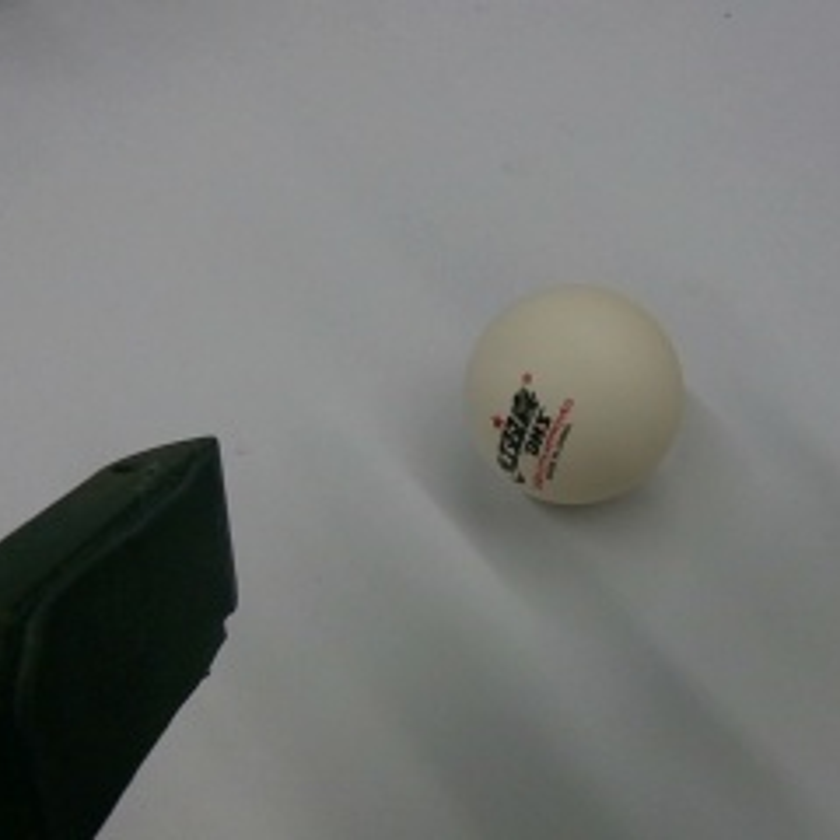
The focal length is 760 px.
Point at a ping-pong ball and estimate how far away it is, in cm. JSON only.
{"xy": [575, 393], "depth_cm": 12.2}
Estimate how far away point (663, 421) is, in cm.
12.9
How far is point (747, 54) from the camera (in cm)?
22.0
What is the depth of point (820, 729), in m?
0.135
